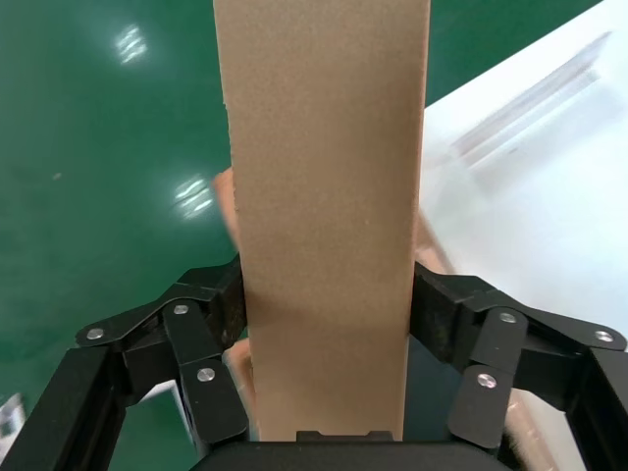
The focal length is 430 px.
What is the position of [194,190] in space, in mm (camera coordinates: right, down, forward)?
(-182, -68, 640)

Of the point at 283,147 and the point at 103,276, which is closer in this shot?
the point at 283,147

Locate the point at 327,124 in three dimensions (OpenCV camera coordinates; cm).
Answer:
(0.4, -3.2, 12.4)

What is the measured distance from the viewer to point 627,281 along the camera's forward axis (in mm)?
512

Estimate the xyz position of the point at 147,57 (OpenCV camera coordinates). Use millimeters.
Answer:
(-275, -294, 688)

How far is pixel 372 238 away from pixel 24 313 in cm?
78.4

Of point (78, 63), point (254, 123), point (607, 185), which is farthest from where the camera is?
point (78, 63)

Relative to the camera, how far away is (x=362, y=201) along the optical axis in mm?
131

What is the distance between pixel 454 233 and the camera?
23.15 inches

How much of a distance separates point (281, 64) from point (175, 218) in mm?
567

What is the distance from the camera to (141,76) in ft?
2.252

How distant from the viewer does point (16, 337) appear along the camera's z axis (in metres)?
0.705

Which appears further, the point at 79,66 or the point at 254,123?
the point at 79,66

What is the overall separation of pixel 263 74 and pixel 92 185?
2.195ft

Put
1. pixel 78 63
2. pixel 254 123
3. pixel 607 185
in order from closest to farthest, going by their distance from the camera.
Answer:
pixel 254 123
pixel 607 185
pixel 78 63

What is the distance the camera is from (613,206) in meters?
0.517

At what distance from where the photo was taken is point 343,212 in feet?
0.436

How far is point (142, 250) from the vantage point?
66.1 centimetres

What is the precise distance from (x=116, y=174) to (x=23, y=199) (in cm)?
19.6

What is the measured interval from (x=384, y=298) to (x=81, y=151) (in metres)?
0.713

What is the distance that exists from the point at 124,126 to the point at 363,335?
2.180 feet

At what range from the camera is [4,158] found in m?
0.730

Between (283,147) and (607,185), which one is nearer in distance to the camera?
(283,147)
